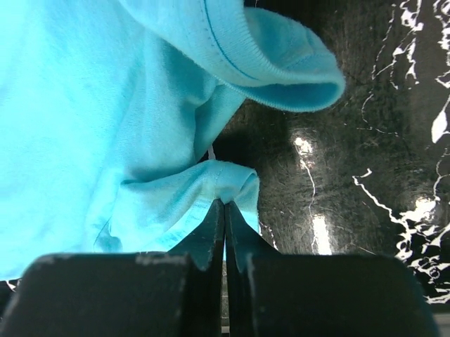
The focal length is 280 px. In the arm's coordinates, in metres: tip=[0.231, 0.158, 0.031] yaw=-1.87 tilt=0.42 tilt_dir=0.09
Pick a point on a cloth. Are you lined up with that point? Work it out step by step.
Cloth: at (119, 90)
Going straight down, the gripper lands at: (231, 186)
Gap right in the picture ≈ -0.058 m
Gap up in the picture ≈ 0.057 m
Picture right, in the arm's axes = (cos(yaw), sin(yaw)) = (cos(-1.87), sin(-1.87)) = (-0.295, -0.956)
Picture up, in the arm's axes = (-sin(yaw), cos(yaw)) = (0.956, -0.295)
Move = gap right * picture right + gap up * picture up = -0.058 * (-0.295, -0.956) + 0.057 * (0.956, -0.295) = (0.072, 0.039) m
Target = tip + move = (0.231, 0.158) + (0.072, 0.039) = (0.303, 0.197) m
Length of the move = sqrt(0.072^2 + 0.039^2) = 0.082 m
Lined up (within 0.02 m)? 0.082 >= 0.02, so no
